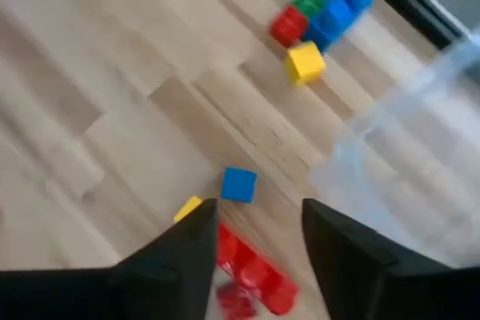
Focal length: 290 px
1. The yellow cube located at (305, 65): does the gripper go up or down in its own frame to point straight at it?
up
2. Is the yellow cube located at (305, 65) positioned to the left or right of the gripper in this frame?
right
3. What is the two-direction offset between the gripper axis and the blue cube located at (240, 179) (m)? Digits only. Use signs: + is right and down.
[-0.007, 0.057]
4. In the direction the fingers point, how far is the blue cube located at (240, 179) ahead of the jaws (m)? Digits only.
0.155
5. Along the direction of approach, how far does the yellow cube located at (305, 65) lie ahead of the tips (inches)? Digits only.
8.3
